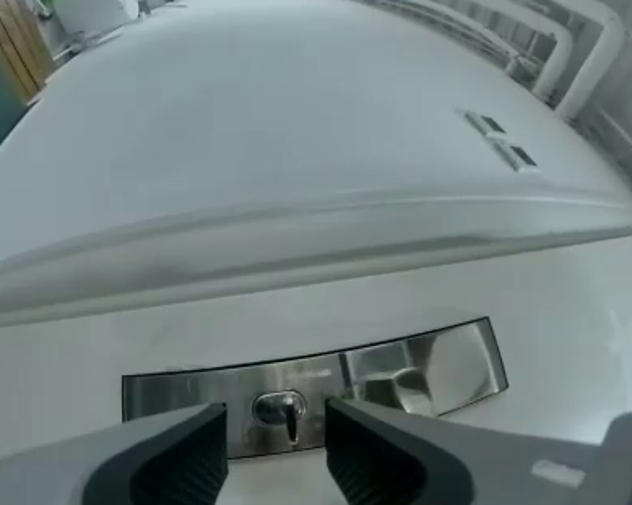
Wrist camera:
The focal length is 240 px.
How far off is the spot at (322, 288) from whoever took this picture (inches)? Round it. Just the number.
8
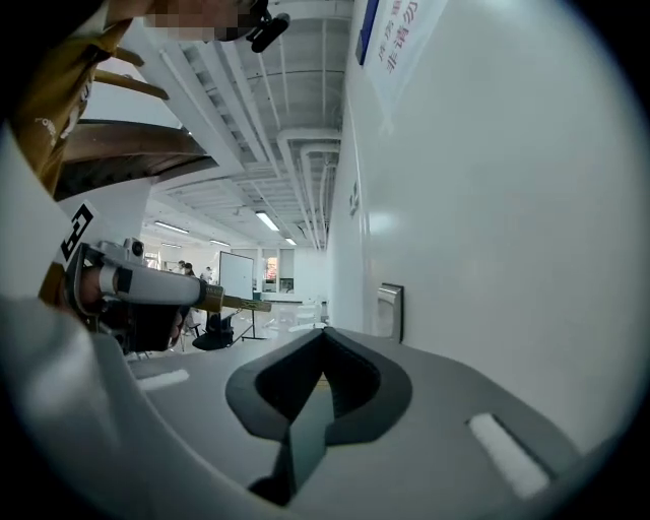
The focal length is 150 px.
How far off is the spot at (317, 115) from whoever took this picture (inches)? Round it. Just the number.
43
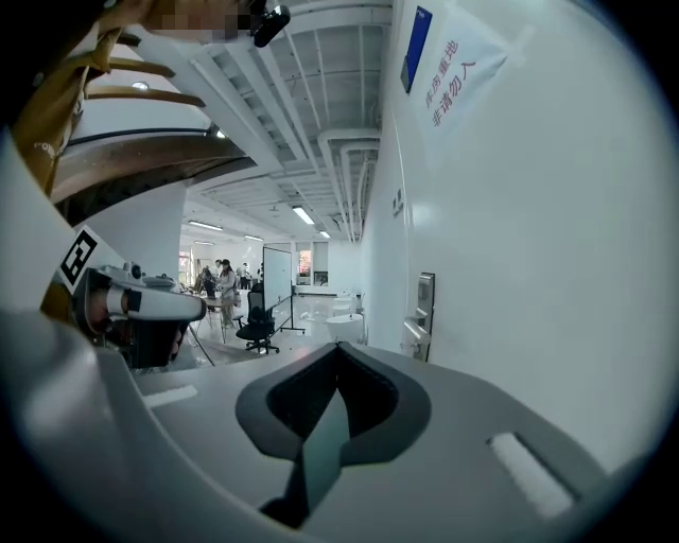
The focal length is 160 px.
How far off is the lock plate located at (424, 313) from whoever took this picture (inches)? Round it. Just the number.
15
